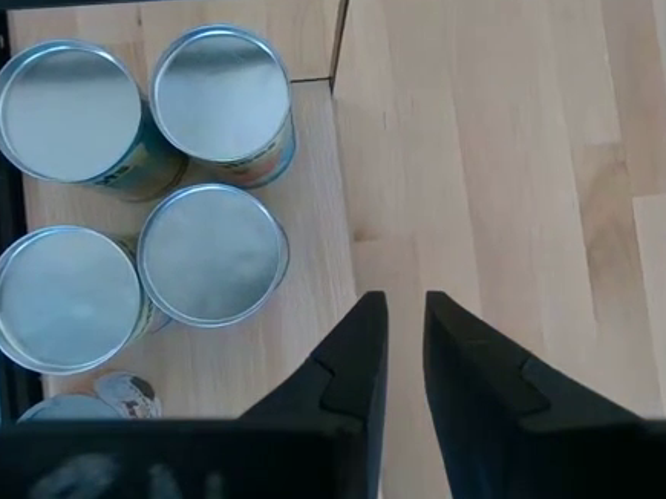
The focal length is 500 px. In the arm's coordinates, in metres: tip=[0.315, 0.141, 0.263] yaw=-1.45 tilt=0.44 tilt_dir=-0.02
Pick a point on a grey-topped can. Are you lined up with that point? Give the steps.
Grey-topped can: at (215, 253)
Where the gripper would land: (358, 279)
Offset right in the image ≈ -0.076 m
Offset up in the image ≈ 0.016 m
Image right, in the arm's axes = (cos(yaw), sin(yaw)) = (cos(-1.45), sin(-1.45)) = (0.121, -0.993)
Image up, in the arm's axes = (-sin(yaw), cos(yaw)) = (0.993, 0.121)
Move = offset right × image right + offset up × image up = -0.076 × (0.121, -0.993) + 0.016 × (0.993, 0.121) = (0.007, 0.077) m
Target = tip + move = (0.315, 0.141) + (0.007, 0.077) = (0.322, 0.218) m
Distance to move = √(0.007² + 0.077²) = 0.077 m
Lined up (within 0.02 m)? 0.077 ≥ 0.02, so no
